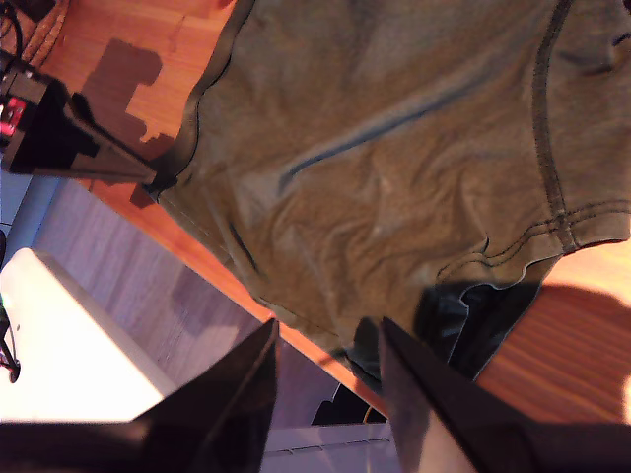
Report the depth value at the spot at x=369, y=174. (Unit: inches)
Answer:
9.9 inches
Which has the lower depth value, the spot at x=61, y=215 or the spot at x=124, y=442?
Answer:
the spot at x=124, y=442
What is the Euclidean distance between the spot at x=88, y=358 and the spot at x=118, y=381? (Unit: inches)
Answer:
1.7 inches
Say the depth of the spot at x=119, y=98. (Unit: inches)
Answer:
17.0 inches
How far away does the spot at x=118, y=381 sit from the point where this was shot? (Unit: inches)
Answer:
13.0 inches
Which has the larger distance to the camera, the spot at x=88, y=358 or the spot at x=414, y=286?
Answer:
the spot at x=88, y=358
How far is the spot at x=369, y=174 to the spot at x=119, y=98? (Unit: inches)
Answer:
11.8 inches
